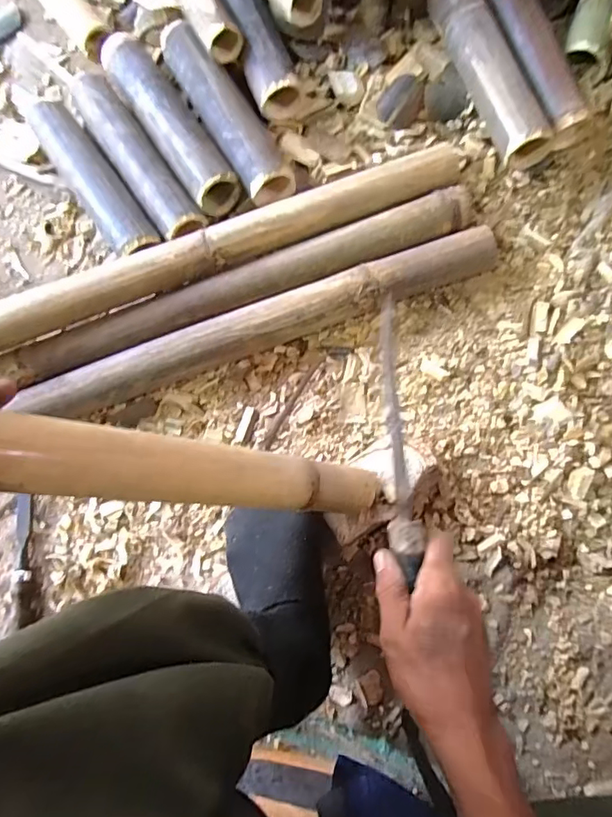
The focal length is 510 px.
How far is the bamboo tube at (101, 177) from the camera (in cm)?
64.9
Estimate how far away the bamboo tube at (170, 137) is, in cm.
64.1
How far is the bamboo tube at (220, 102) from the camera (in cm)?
63.2
